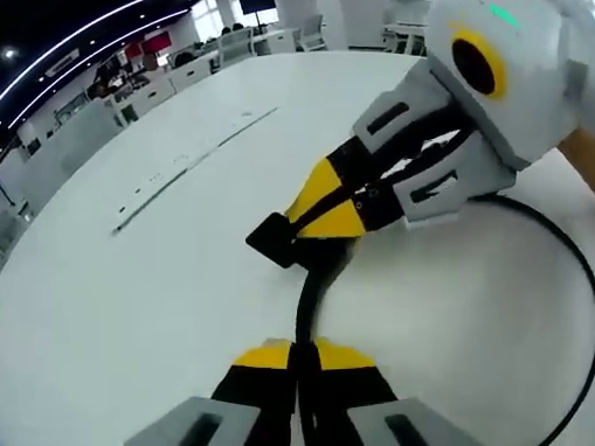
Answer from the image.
Pixel column 227, row 270 is how far from the camera?
A: 3.2in
B: 32.0in
C: 6.8in
D: 14.8in
Answer: C
What is the distance between the camera and pixel column 233, row 194?
A: 9.1in
B: 16.0in
Answer: A
In this picture, how far from the camera is pixel column 188, row 227?
A: 18.5in
B: 40.1in
C: 8.5in
Answer: C
What is the depth value of pixel column 309, row 34?
A: 220.5in
B: 100.2in
Answer: B
how far away is pixel column 451, row 321 from the camera in this shot
A: 4.4in
B: 8.1in
C: 1.3in
D: 2.4in
Answer: A
What's the distance to pixel column 101, row 116 from the camera position?
A: 5.0in
B: 51.3in
C: 10.9in
D: 23.6in
Answer: D
